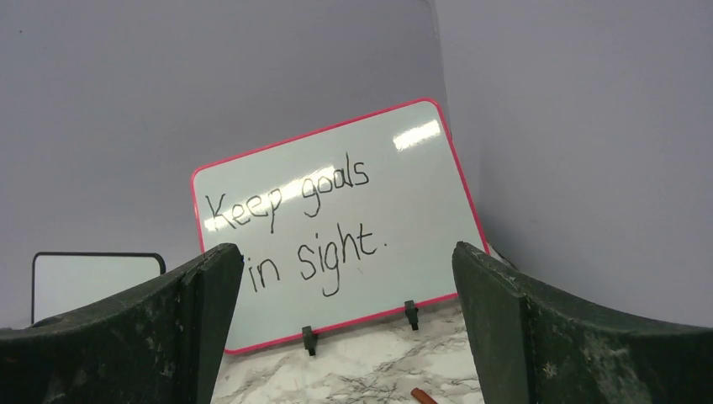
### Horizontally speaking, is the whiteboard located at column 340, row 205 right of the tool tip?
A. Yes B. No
B

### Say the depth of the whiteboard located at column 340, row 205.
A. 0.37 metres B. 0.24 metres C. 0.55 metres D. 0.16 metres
C

